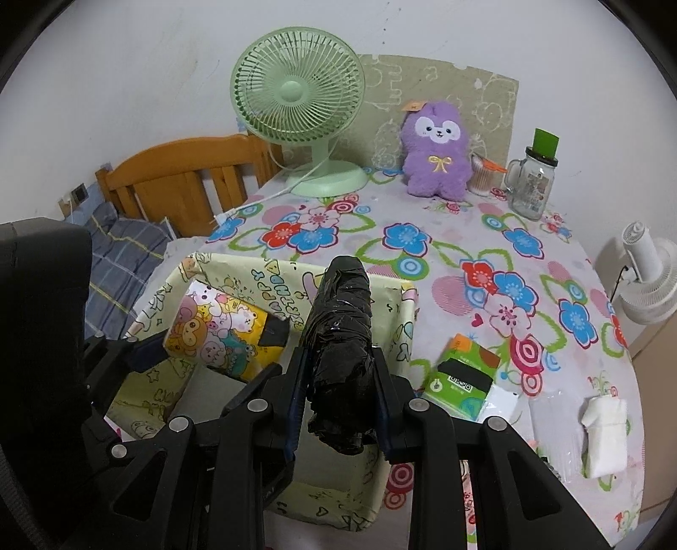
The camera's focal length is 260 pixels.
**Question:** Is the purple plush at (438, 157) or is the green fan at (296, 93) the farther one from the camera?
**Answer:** the purple plush

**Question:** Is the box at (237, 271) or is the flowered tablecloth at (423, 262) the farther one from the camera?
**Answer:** the flowered tablecloth

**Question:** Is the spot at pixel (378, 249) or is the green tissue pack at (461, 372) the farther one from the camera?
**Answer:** the spot at pixel (378, 249)

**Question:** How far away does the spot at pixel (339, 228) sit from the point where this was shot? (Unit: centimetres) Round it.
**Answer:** 40 centimetres

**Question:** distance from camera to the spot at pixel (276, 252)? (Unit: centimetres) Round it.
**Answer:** 36 centimetres

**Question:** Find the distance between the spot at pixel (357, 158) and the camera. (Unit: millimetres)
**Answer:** 578 millimetres

